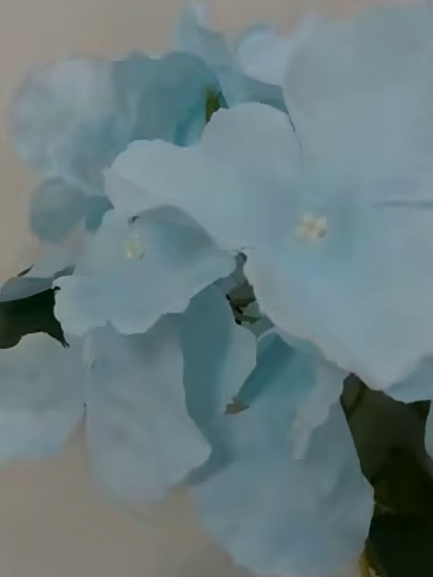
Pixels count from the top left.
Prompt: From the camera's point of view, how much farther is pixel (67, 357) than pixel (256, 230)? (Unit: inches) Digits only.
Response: 1.9

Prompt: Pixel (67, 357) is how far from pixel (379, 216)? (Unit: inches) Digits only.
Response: 3.2

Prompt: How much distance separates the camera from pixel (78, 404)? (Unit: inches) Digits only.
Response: 4.8

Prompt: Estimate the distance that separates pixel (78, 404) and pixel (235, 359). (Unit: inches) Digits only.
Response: 1.8

